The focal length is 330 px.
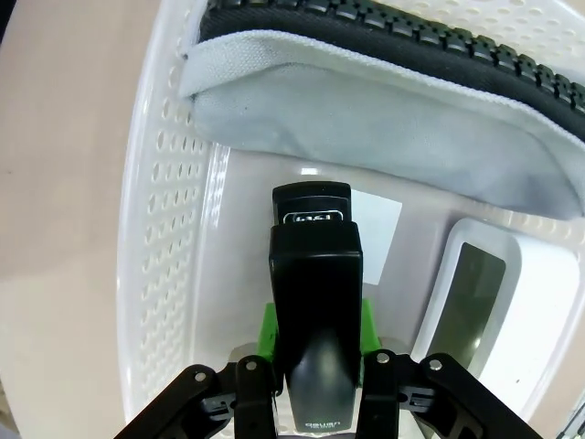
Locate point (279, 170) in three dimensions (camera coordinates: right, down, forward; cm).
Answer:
(-0.8, -2.9, 17.8)

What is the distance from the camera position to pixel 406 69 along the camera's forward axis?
0.080m

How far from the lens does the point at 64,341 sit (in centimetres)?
19.8

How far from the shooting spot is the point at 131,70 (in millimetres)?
166

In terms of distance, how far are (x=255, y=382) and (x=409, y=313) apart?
5.07 inches

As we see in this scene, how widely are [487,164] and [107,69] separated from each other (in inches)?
8.38

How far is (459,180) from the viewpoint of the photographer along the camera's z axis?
14.2 cm

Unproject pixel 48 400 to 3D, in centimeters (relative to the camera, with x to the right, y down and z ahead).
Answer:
(-22.2, 15.9, 21.0)

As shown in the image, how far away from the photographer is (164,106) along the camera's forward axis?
10.9 cm

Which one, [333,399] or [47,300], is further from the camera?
[47,300]

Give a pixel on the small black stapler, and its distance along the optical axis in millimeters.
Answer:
(314, 275), 96 millimeters

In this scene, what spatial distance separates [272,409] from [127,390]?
8.0cm

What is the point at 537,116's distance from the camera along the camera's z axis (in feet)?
0.255

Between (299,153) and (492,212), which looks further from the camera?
(492,212)

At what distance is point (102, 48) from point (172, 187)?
121 mm

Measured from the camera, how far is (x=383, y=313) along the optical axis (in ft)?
0.634

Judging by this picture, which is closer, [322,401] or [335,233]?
[335,233]

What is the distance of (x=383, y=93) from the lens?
0.099 metres
